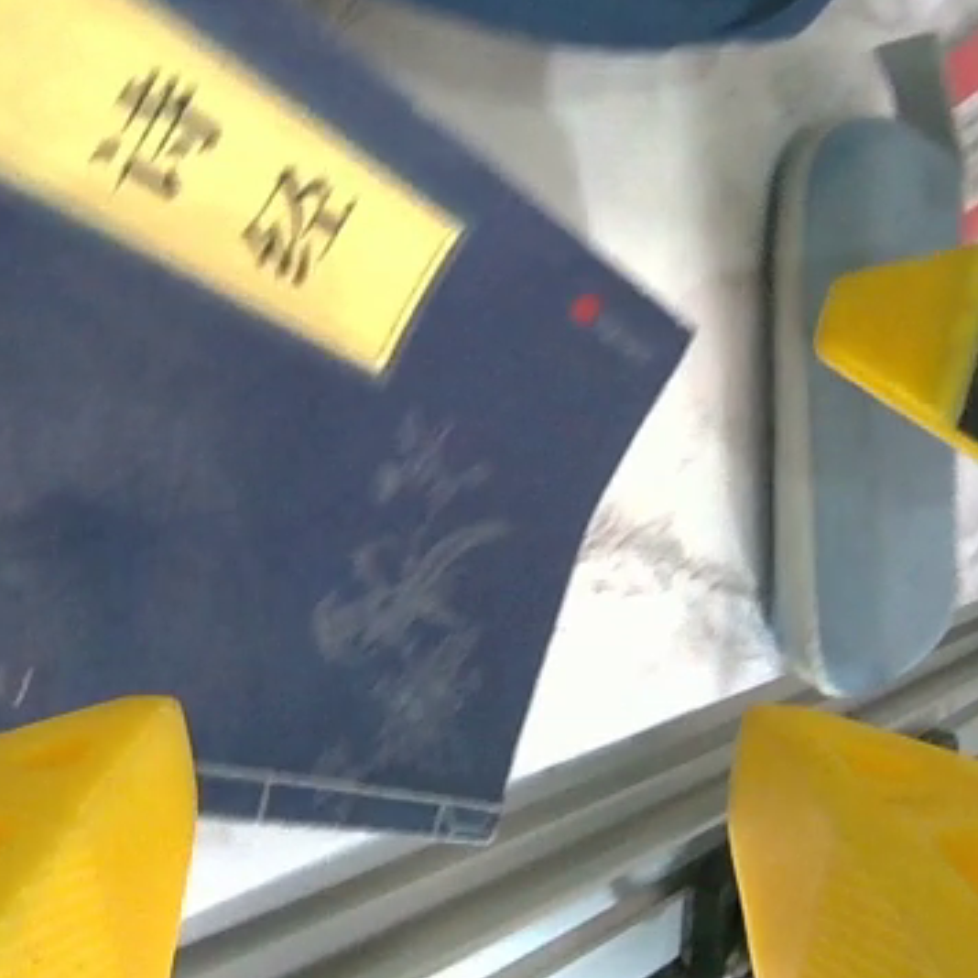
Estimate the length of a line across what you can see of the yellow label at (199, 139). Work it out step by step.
True span ≈ 3.2 cm
Opposite edges: (138, 251), (242, 63)
Span in the image = √((242 − 138)² + (251 − 63)²) = 215 px
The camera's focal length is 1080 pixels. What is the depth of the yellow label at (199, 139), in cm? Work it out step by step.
Distance from the camera = focal length × true span / span in the image = 1080 × 3.2 / 215 = 16.1 cm
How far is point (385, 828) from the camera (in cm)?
21.9
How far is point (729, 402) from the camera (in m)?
0.318
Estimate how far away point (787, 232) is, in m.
0.312
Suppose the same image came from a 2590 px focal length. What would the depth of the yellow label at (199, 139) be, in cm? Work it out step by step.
Distance from the camera = focal length × true span / span in the image = 2590 × 3.2 / 215 = 38.5 cm
